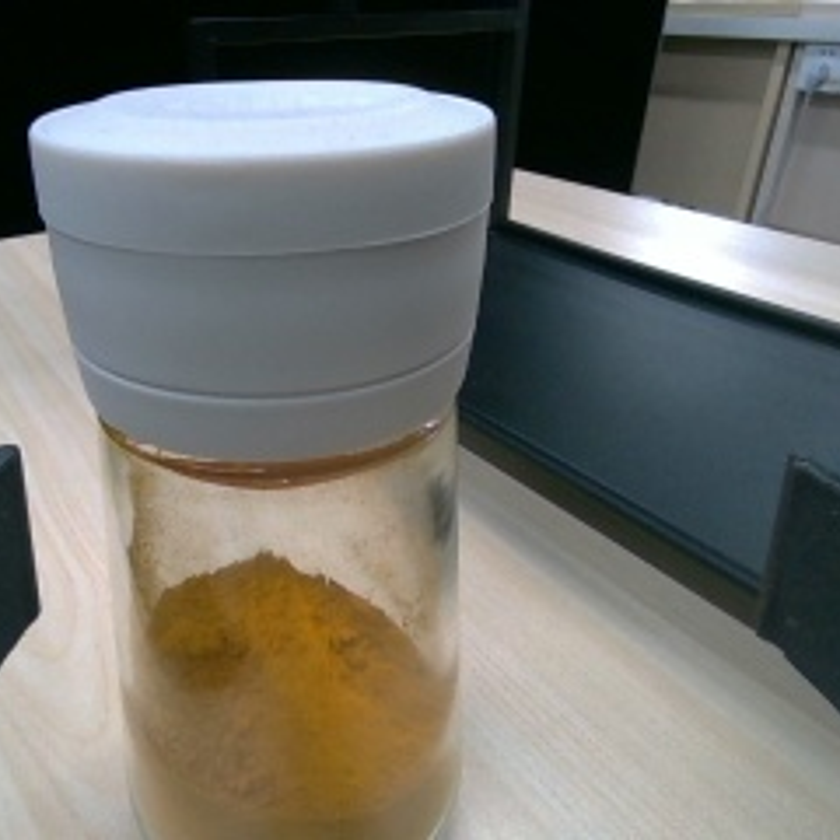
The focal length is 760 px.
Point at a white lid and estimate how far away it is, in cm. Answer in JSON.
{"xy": [264, 208], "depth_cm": 8.4}
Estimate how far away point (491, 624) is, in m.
0.228
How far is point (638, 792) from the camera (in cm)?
17.9
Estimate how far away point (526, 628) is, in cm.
22.6
